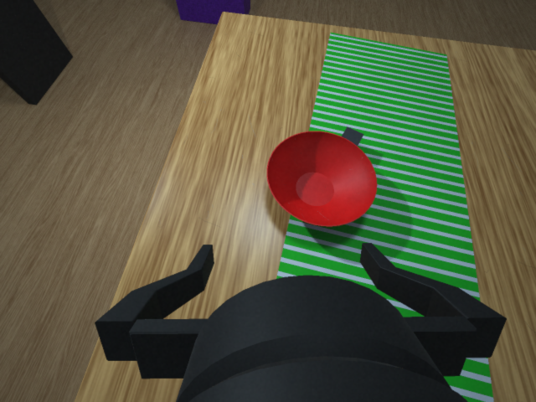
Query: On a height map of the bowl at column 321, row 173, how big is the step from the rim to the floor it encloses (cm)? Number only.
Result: 3.4
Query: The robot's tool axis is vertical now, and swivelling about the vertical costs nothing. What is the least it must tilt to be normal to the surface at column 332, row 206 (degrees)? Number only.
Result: 34
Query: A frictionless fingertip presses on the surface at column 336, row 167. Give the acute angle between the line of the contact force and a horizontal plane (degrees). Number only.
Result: 53
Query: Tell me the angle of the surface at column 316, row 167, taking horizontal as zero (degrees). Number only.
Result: 34
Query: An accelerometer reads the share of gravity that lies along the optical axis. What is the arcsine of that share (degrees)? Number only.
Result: 64
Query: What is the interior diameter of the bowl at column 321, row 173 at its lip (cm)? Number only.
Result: 12.2
